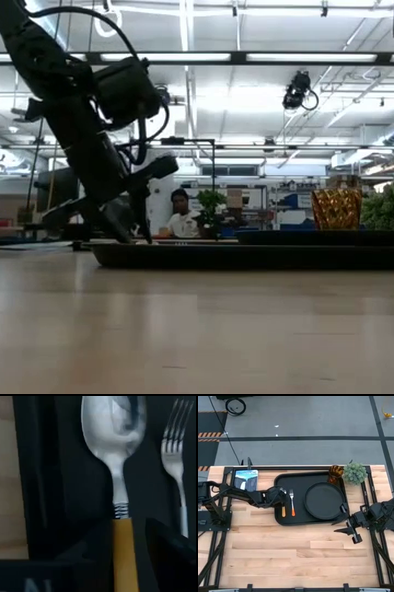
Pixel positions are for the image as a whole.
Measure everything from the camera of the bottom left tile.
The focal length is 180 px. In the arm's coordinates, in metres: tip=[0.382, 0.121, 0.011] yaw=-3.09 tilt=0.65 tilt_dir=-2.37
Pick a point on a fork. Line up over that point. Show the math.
Fork: at (174, 445)
Where the gripper would land: (131, 526)
Gap right in the image: about 0.045 m
Gap up in the image: about 0.060 m
Image right, in the arm's axes = (cos(yaw), sin(yaw)) = (cos(-3.09), sin(-3.09)) = (-0.999, -0.052)
Image up, in the arm's axes = (-sin(yaw), cos(yaw)) = (0.052, -0.999)
Move = gap right * image right + gap up * image up = 0.045 * (-0.999, -0.052) + 0.060 * (0.052, -0.999) = (-0.042, -0.062) m
Target = tip + move = (0.382, 0.121) + (-0.042, -0.062) = (0.340, 0.059) m
Length of the move = sqrt((-0.042)^2 + (-0.062)^2) = 0.075 m
Lined up already (within 0.02 m)? 0.075 >= 0.02, so no
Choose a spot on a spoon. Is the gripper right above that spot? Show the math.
Spoon: at (115, 429)
Where the gripper would land: (131, 526)
Gap right in the image: about -0.009 m
Gap up in the image: about 0.062 m
Image right, in the arm's axes = (cos(yaw), sin(yaw)) = (cos(-3.09), sin(-3.09)) = (-0.999, -0.052)
Image up, in the arm's axes = (-sin(yaw), cos(yaw)) = (0.052, -0.999)
Move = gap right * image right + gap up * image up = -0.009 * (-0.999, -0.052) + 0.062 * (0.052, -0.999) = (0.012, -0.061) m
Target = tip + move = (0.382, 0.121) + (0.012, -0.061) = (0.394, 0.060) m
Length of the move = sqrt(0.012^2 + (-0.061)^2) = 0.062 m
Lined up (within 0.02 m)? 0.062 >= 0.02, so no
